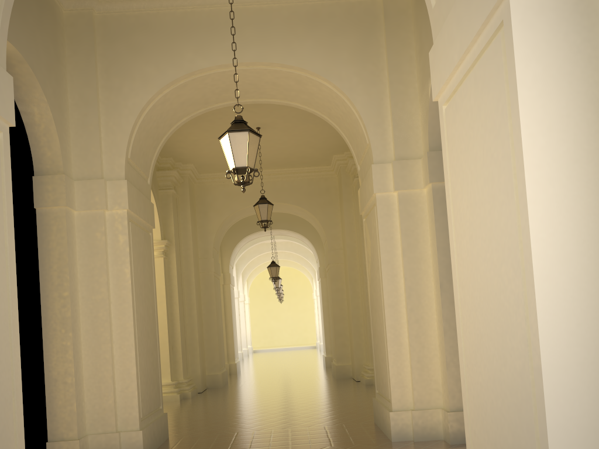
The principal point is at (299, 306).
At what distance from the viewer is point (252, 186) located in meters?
16.0

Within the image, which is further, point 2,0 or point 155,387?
point 155,387

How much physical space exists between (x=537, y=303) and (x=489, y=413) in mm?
1117

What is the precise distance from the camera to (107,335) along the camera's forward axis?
23.6ft

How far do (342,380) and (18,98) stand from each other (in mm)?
11106

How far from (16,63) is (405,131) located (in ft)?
16.7

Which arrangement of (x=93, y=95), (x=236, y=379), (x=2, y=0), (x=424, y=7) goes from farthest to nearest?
1. (x=236, y=379)
2. (x=93, y=95)
3. (x=424, y=7)
4. (x=2, y=0)

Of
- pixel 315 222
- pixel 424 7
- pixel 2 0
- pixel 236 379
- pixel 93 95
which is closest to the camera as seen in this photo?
pixel 2 0

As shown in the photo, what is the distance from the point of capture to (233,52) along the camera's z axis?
24.5 feet

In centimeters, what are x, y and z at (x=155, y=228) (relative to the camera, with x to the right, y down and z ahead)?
(-381, -207, 1361)

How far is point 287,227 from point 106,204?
1351cm

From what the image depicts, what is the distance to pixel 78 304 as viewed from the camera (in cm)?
716

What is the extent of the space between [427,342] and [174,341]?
8518 mm

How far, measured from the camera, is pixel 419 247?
732 centimetres

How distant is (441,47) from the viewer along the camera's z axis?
407cm

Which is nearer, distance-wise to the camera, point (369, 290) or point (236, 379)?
point (369, 290)

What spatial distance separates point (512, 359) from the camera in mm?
3233

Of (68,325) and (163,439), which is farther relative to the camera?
(163,439)

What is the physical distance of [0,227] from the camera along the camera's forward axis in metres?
4.03

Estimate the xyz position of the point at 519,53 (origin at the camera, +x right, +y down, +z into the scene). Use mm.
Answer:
(1258, -1447, 2933)

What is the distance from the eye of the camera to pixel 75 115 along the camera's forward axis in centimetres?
729

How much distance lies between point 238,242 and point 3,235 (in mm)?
16472

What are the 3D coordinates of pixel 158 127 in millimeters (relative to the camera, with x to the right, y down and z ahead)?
(-2267, -2875, 8222)
